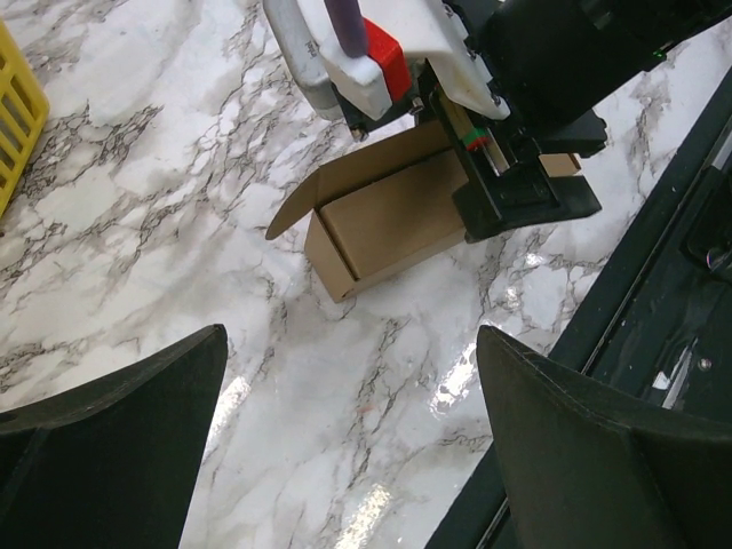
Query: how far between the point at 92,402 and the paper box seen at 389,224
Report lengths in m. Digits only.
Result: 0.203
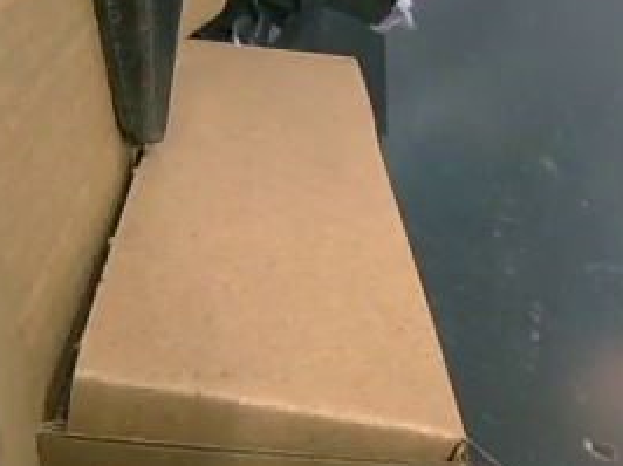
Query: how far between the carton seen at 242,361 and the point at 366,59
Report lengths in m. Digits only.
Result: 0.400
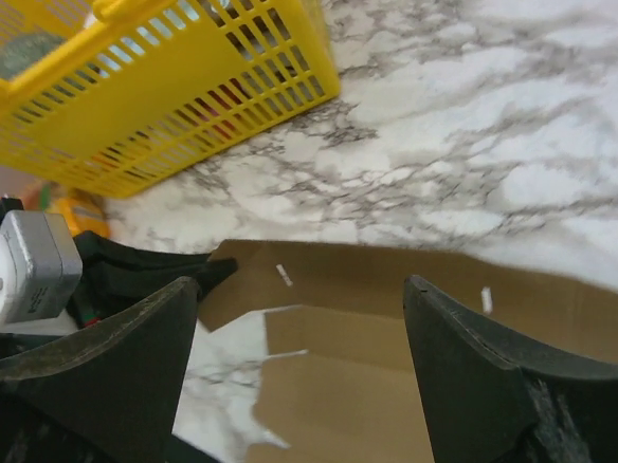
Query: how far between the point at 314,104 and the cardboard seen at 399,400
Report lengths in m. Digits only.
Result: 0.341
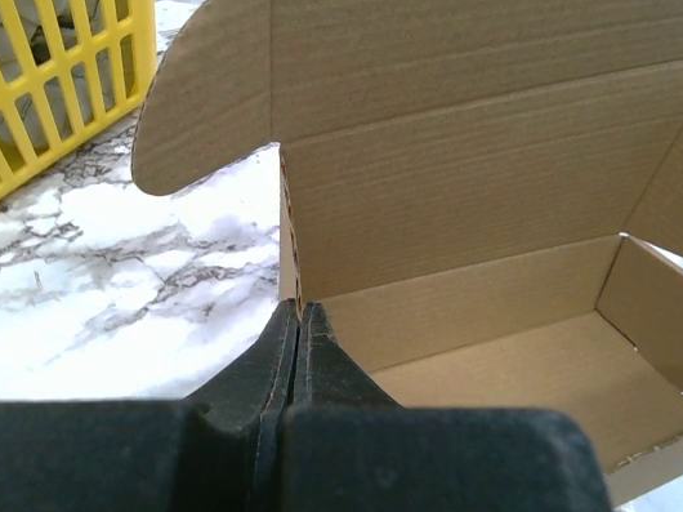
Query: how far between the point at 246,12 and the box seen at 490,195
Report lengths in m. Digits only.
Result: 0.115
